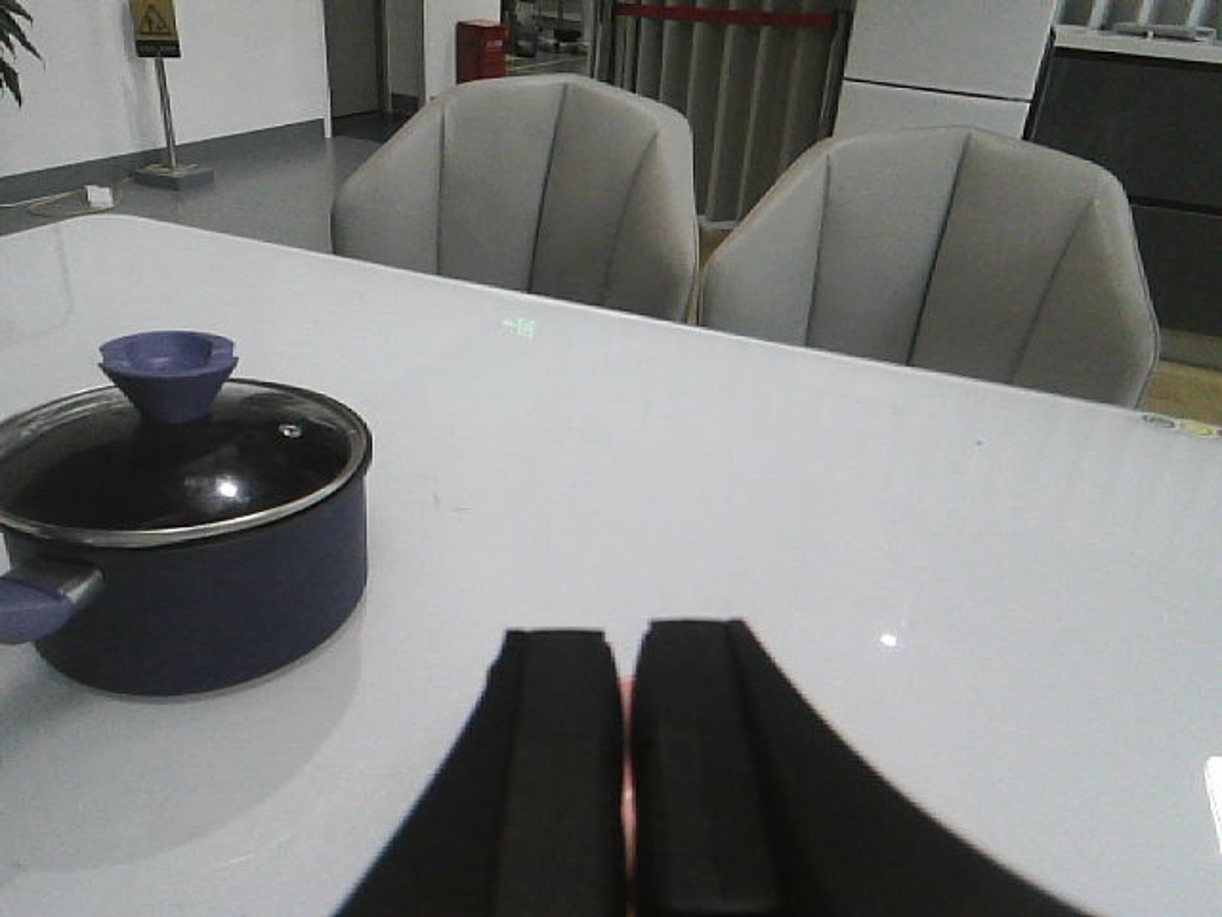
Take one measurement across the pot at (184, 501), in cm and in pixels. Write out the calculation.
Real size: about 16.6 cm
Edge pixels: (186, 333), (186, 692)
Size in the image = 692 - 333 = 359 px
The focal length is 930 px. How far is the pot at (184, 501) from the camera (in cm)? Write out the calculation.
Distance = focal length * real size / size in the image = 930 * 16.6 / 359 = 43.0 cm
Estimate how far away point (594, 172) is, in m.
1.124
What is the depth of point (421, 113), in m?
1.169
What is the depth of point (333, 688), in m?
0.433
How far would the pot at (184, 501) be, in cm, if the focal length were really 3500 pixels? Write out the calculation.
Distance = focal length * real size / size in the image = 3500 * 16.6 / 359 = 161.8 cm
